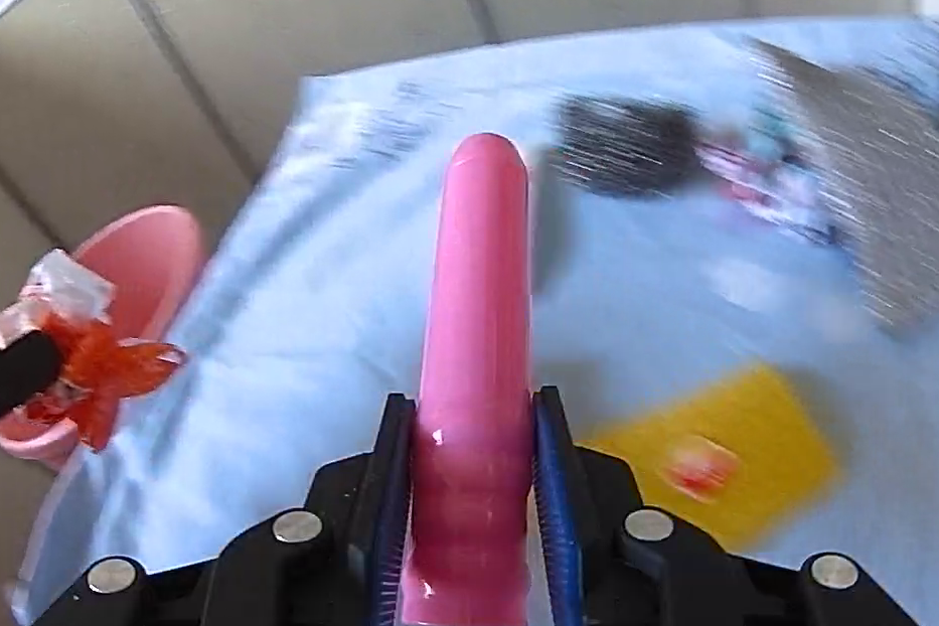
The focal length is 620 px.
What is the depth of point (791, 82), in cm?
21.5
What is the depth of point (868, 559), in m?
0.147
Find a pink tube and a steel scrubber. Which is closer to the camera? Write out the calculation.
Pink tube: pixel (479, 312), depth: about 12.6 cm
Steel scrubber: pixel (630, 146), depth: about 26.5 cm
Compare the depths: 12.6 < 26.5
Closer: pink tube
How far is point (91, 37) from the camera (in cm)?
70.1
